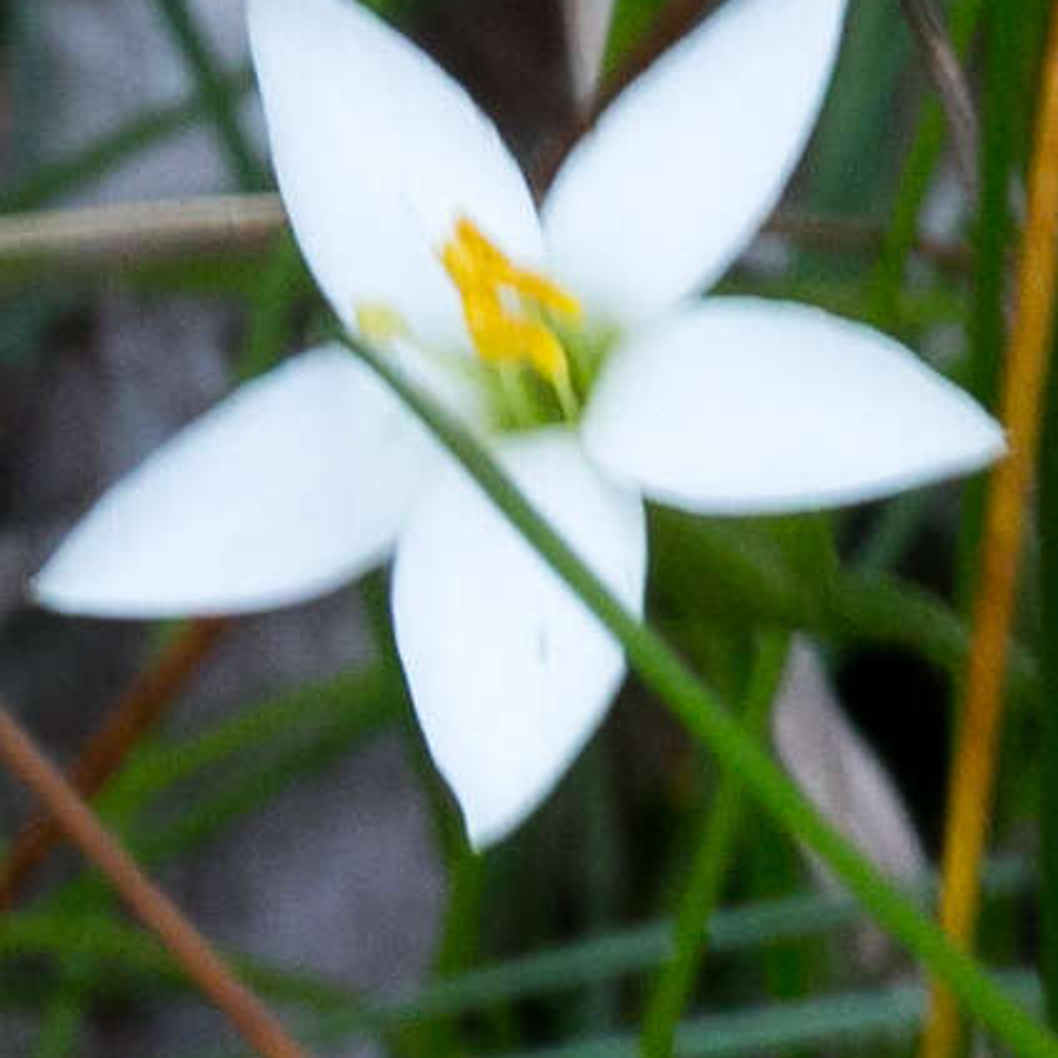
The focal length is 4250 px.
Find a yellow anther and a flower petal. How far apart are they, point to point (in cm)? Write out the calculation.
Yellow anther: at (508, 306), depth ≈ 12.2 cm
Flower petal: at (513, 626), depth ≈ 10.4 cm
Offset in the image plane ≈ 0.7 cm
Depth offset = 12.2 - 10.4 = 1.8 cm
Total distance = √(offset in the image plane² + depth offset²) = √(0.7² + 1.8²) = 1.9 cm
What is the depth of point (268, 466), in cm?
10.9
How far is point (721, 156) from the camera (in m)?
0.110
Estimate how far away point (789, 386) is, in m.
0.105
